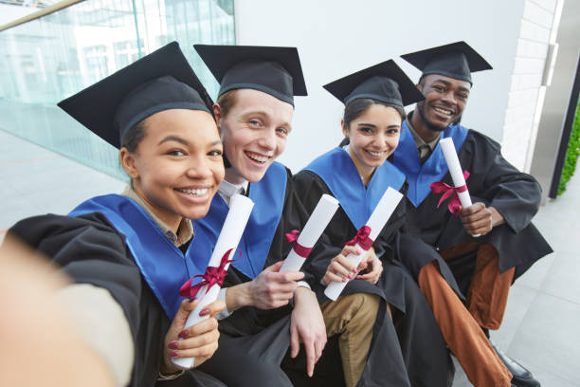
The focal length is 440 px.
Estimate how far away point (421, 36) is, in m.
2.233
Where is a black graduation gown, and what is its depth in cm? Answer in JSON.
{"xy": [493, 193], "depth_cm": 159.4}
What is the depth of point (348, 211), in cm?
131.8
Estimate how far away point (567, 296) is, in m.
1.967
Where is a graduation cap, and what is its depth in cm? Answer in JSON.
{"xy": [137, 95], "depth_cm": 84.0}
